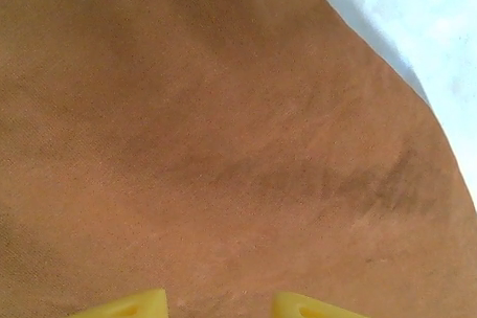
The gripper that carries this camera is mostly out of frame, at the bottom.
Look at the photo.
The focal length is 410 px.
forward gap from the gripper tips along the approach axis to the brown cloth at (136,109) (m) = 0.079
gripper lateral delta to the brown cloth (m) = 0.032 to the left
wrist cam up-down from the gripper's centerline to the brown cloth (m) = 0.021 up
